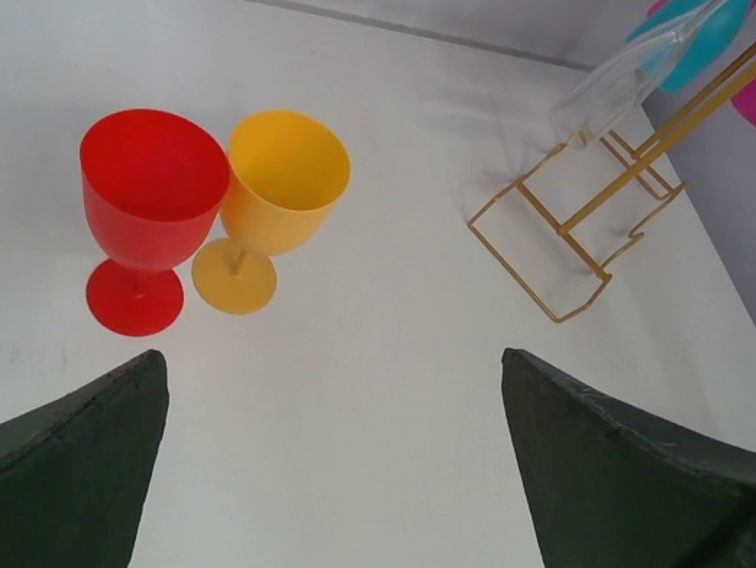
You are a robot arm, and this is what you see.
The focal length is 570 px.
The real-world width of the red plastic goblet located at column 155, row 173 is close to 3 inches.
